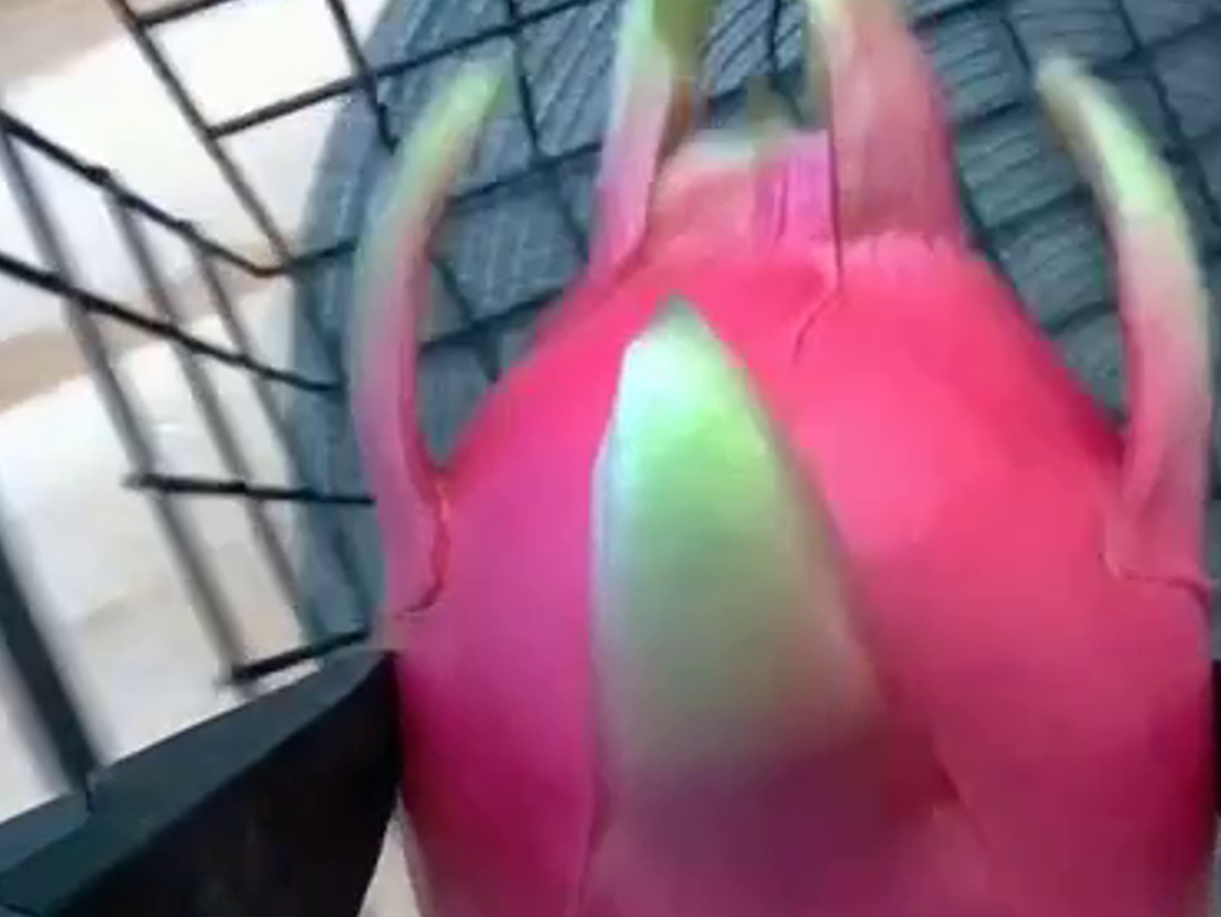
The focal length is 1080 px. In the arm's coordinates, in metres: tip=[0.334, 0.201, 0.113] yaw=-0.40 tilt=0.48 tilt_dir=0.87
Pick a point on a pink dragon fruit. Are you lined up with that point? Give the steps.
Pink dragon fruit: pixel (789, 547)
Where the gripper would land: (827, 709)
Offset right in the picture ≈ -0.011 m
Offset up in the picture ≈ 0.014 m
Picture right, in the arm's axes = (cos(yaw), sin(yaw)) = (cos(-0.40), sin(-0.40)) = (0.921, -0.389)
Picture up, in the arm's axes = (-sin(yaw), cos(yaw)) = (0.389, 0.921)
Move = offset right × picture right + offset up × picture up = -0.011 × (0.921, -0.389) + 0.014 × (0.389, 0.921) = (-0.005, 0.017) m
New position = tip + move = (0.334, 0.201) + (-0.005, 0.017) = (0.329, 0.218) m
Length of the move = √((-0.005)² + 0.017²) = 0.018 m
Lined up (within 0.02 m)? 0.018 < 0.02, so yes
